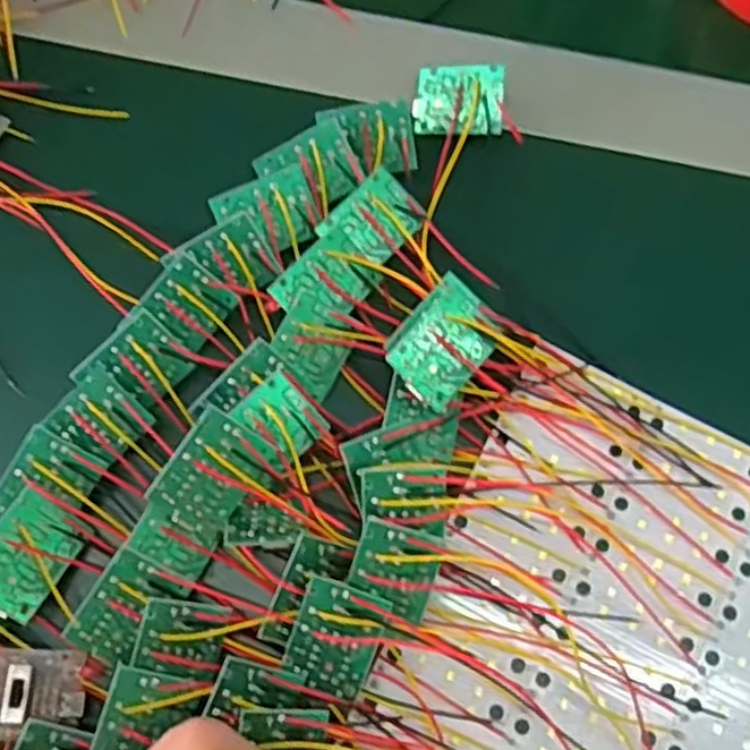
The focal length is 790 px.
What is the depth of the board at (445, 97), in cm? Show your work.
Opposite edges: (412, 99), (504, 99)
True size ≈ 3.5 cm
Size in the image = 504 − 412 = 92 px
Depth = focal length × true size ÷ size in the image = 790 × 3.5 ÷ 92 = 30.1 cm
